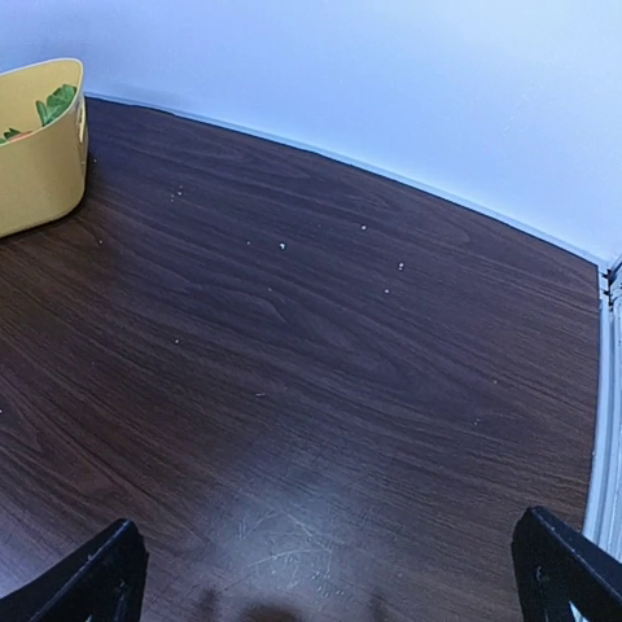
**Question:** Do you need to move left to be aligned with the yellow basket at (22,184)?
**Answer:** yes

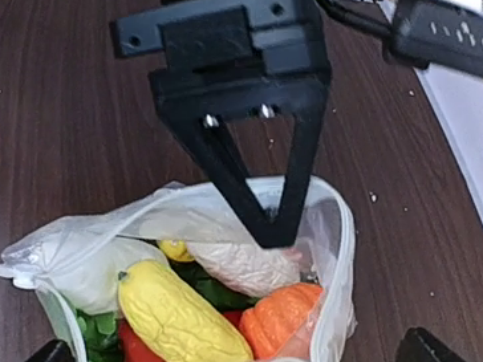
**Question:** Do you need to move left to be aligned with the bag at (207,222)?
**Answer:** yes

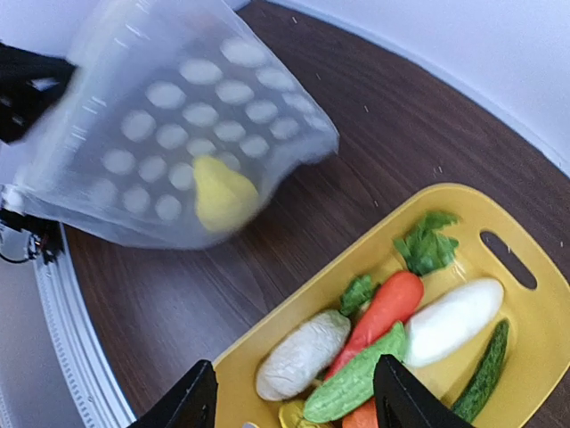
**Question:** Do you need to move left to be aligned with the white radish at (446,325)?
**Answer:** no

